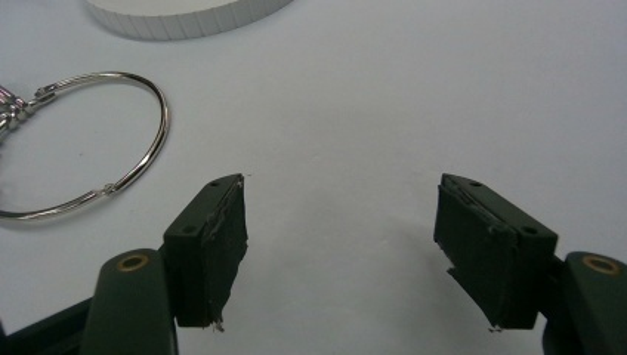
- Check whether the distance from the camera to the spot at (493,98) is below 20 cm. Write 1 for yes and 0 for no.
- 1
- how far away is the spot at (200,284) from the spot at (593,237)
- 13.4 cm.
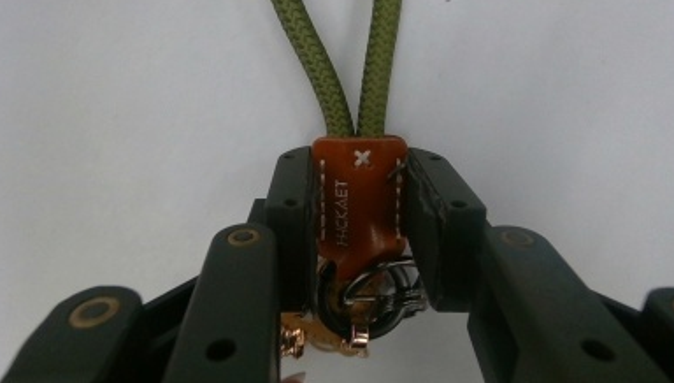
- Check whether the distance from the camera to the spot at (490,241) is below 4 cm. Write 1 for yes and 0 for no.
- 0
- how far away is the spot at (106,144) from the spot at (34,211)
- 3.2 cm.
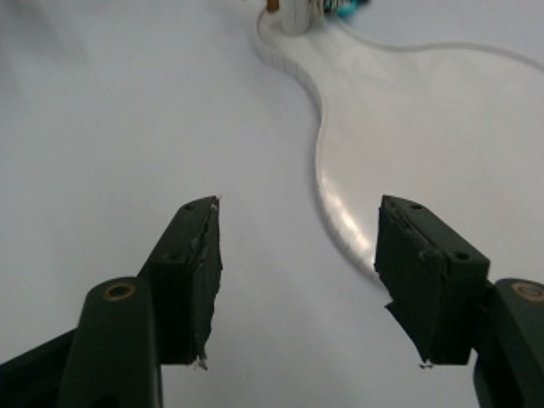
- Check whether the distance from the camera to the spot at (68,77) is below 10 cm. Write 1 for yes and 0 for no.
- 0
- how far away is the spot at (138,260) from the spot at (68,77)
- 16.2 cm.
